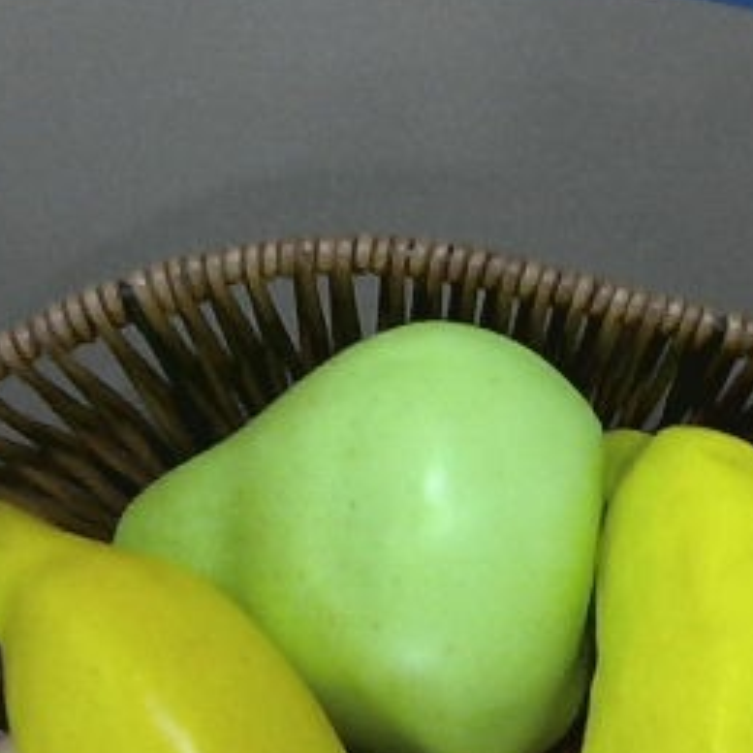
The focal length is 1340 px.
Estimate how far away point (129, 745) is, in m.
0.174
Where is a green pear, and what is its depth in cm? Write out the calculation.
Position in the image: (396, 516)
Edge pixels: (300, 672), (561, 375)
Size in pixels = √((561 − 300)² + (672 − 375)²) = 395 px
Physical size ≈ 6.1 cm
Distance from the camera = focal length × physical size ÷ size in pixels = 1340 × 6.1 ÷ 395 = 20.7 cm
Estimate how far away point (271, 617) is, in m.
0.200
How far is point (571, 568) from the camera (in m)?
0.202
